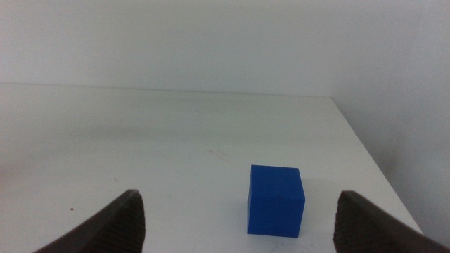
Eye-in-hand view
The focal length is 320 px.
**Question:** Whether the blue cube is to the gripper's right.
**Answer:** yes

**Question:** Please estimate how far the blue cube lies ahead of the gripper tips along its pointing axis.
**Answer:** 15.4 cm

